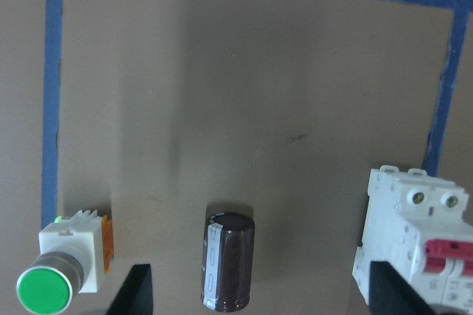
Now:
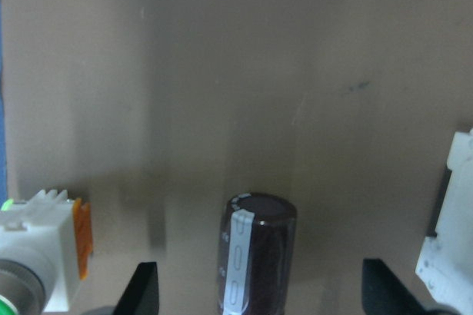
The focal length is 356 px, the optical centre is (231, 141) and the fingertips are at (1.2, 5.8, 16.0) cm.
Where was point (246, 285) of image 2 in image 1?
[218, 276]
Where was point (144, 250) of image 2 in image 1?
[150, 254]
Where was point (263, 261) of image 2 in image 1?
[229, 258]
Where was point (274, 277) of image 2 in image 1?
[238, 271]
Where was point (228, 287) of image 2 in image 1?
[207, 279]
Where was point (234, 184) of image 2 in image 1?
[214, 206]
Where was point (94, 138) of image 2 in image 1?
[117, 174]
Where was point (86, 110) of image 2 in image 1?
[112, 155]
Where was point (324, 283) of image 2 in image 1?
[282, 282]
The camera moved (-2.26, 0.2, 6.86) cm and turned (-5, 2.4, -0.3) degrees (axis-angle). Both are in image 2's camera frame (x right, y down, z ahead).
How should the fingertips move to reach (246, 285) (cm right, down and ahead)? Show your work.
In image 1: (218, 276)
Lens distortion: small
Corrected for the turn = (218, 276) rotated by (5, -2.4, 0.3) degrees = (203, 242)
Disparity in x = 203 - 246 = -43 px
Pixels from centre = 203 - 231 = -28 px
Depth = (focal length * move right - pixels from centre * move ahead) / disparity = (356 * (-2.26) - (-28) * 6.86) / (-43) = (-804.56 - (-192.08)) / (-43) = -612.48 / (-43) = 14.2 cm
Right of the camera = (x - centre x) * depth / focal length = (246 - 231) * 14.2 / 356 = 0.6 cm
Down from the camera = (y - centre y) * depth / focal length = (285 - 141) * 14.2 / 356 = 5.7 cm
Offset = (right, down, depth) - fingertips = (0.6, 5.7, 14.2) - (1.2, 5.8, 16.0) = (-0.6, -0.1, -1.8) cm
Between the fingers? yes
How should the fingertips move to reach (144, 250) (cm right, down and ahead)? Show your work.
In image 1: (150, 254)
Lens distortion: small
Corrected for the turn = (150, 254) rotated by (5, -2.4, 0.3) degrees = (136, 221)
Disparity in y = 221 - 250 = -29 px
Pixels from centre = 221 - 141 = 80 px
Depth = (focal length * move down - pixels from centre * move ahead) / disparity = (356 * 0.2 - 80 * 6.86) / (-29) = (71.2 - 548.8) / (-29) = -477.6 / (-29) = 16.5 cm
Right of the camera = (x - centre x) * depth / focal length = (144 - 231) * 16.5 / 356 = -4.0 cm
Down from the camera = (y - centre y) * depth / focal length = (250 - 141) * 16.5 / 356 = 5.1 cm
Offset = (right, down, depth) - fingertips = (-4.0, 5.1, 16.5) - (1.2, 5.8, 16.0) = (-5.2, -0.7, 0.5) cm
Between the fingers? no
